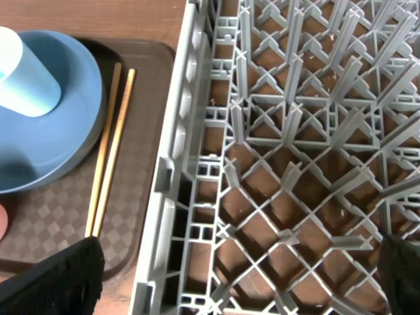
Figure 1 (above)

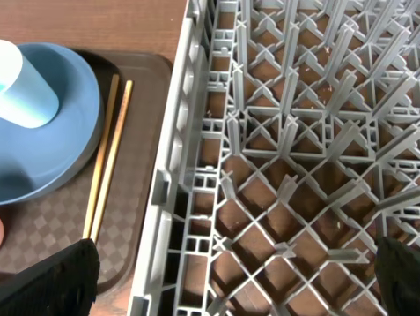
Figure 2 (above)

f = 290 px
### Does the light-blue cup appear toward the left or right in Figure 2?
left

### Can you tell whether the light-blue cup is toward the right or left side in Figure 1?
left

